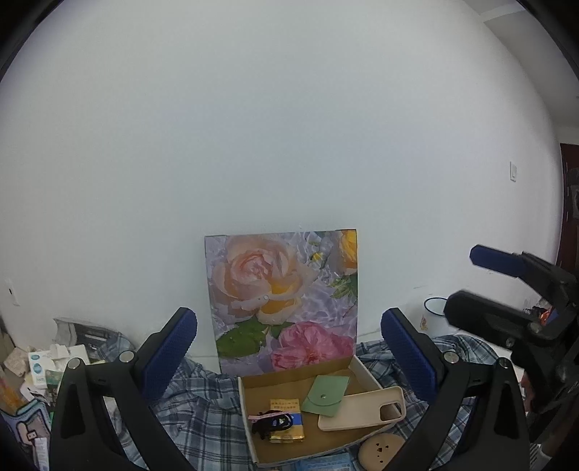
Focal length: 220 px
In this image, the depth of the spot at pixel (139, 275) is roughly 39 cm.
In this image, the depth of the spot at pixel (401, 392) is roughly 28 cm.
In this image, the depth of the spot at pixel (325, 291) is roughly 43 cm.
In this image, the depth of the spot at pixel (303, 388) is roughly 36 cm.
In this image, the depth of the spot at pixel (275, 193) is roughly 41 cm.
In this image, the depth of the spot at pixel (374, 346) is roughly 45 cm.
